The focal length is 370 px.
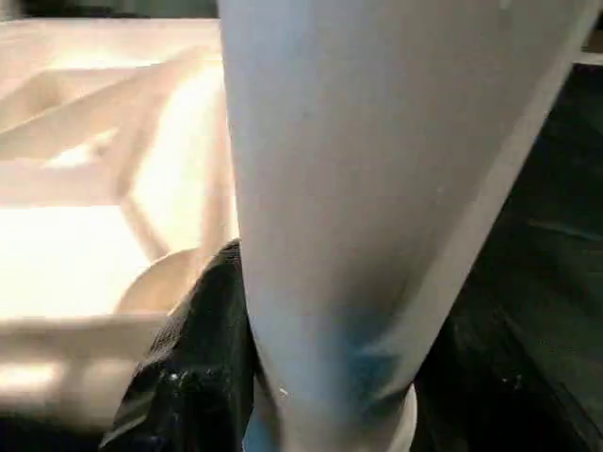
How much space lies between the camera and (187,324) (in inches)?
2.72

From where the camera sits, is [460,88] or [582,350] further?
[582,350]

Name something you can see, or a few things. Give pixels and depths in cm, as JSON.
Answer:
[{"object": "tube", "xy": [377, 188], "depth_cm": 4.8}]

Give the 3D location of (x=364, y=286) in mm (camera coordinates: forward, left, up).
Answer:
(59, -11, -10)

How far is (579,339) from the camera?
0.186m

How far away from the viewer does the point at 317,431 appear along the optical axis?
0.084 m

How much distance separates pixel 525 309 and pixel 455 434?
6.32 inches

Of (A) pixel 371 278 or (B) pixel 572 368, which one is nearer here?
(A) pixel 371 278

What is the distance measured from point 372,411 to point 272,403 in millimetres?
23

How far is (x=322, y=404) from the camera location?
0.078 m

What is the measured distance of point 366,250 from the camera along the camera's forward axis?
0.055 m

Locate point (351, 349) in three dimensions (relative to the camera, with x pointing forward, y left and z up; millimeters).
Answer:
(69, -10, -23)

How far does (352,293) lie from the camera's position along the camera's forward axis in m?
0.060

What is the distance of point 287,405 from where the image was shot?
3.24 inches

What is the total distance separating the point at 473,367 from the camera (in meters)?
0.066

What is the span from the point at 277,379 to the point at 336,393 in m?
0.013

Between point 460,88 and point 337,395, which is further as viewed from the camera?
point 337,395

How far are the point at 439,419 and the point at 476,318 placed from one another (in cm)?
2.3
